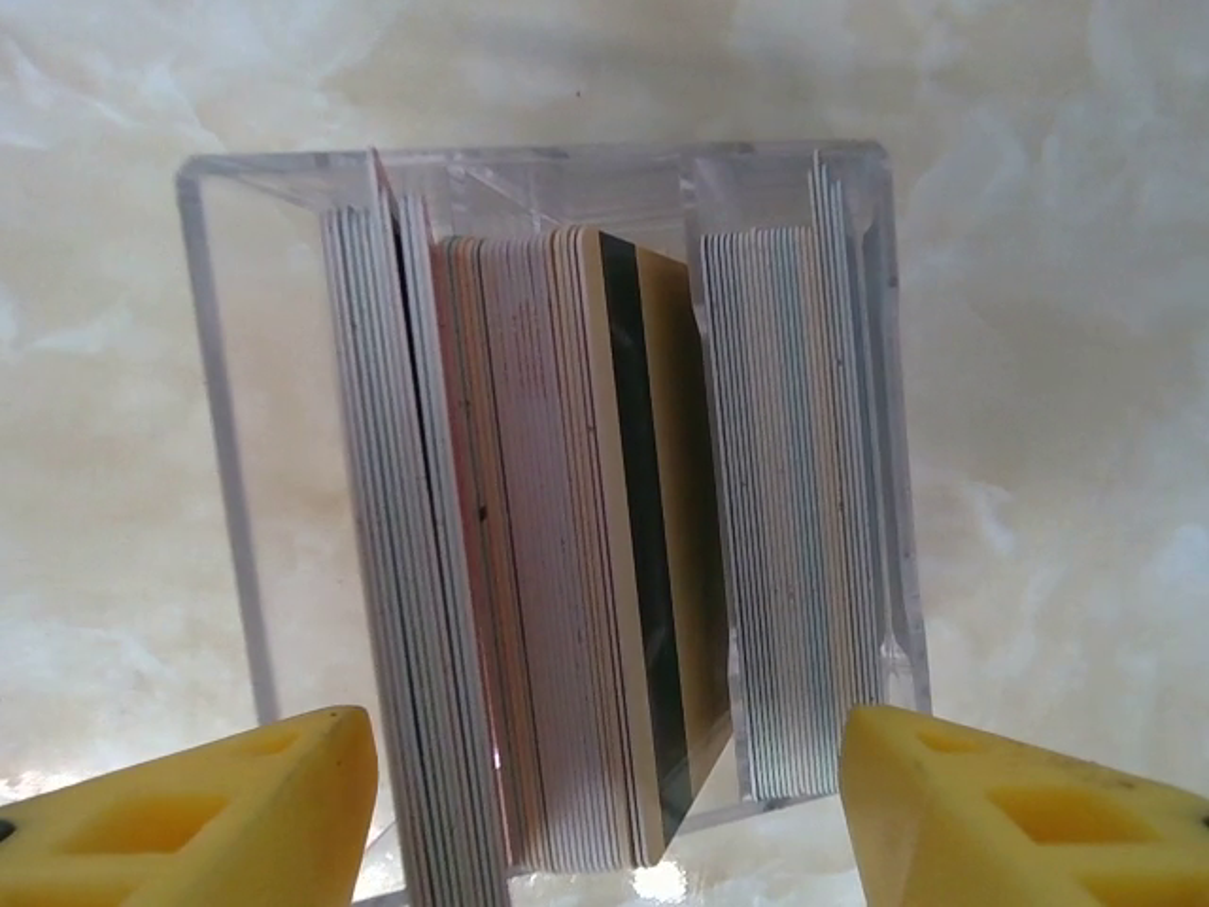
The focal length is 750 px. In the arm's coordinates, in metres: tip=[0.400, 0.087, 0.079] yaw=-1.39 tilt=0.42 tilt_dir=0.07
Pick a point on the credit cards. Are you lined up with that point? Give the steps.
Credit cards: at (569, 548)
Spot straight below the gripper: (609, 742)
Error right in the image ≈ -0.005 m
Error up in the image ≈ 0.024 m
Image right, in the arm's axes = (cos(yaw), sin(yaw)) = (cos(-1.39), sin(-1.39)) = (0.180, -0.984)
Image up, in the arm's axes = (-sin(yaw), cos(yaw)) = (0.984, 0.180)
Move = error right × image right + error up × image up = -0.005 × (0.180, -0.984) + 0.024 × (0.984, 0.180) = (0.023, 0.009) m
Goal = tip + move = (0.400, 0.087) + (0.023, 0.009) = (0.423, 0.096) m
Length of the move = √(0.023² + 0.009²) = 0.025 m
Lined up (within 0.02 m)? 0.025 ≥ 0.02, so no
